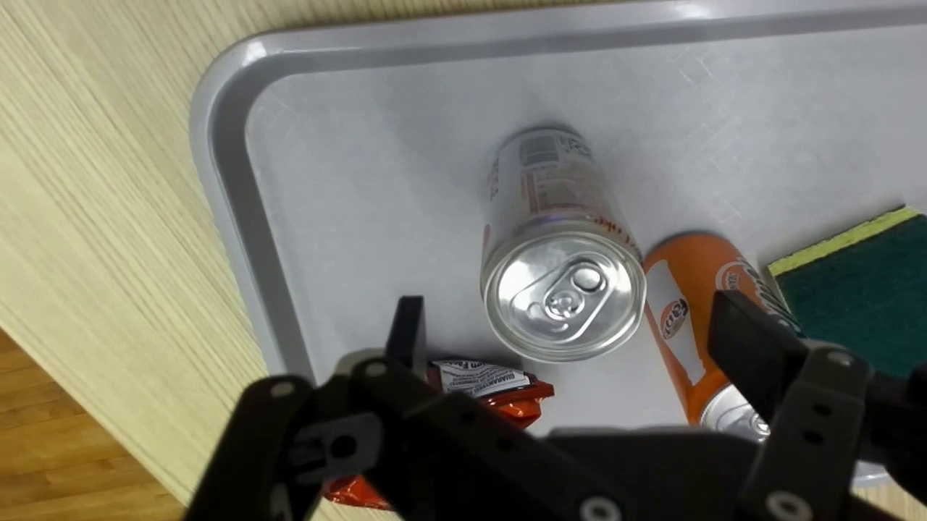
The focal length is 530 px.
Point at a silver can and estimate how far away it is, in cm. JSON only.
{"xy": [561, 277], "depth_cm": 17.1}
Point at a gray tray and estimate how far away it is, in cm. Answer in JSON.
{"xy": [744, 106], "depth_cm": 23.9}
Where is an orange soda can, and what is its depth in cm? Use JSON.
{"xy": [697, 265], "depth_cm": 24.8}
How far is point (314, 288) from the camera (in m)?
0.291
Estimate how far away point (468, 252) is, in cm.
28.0
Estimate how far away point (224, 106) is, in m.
0.232
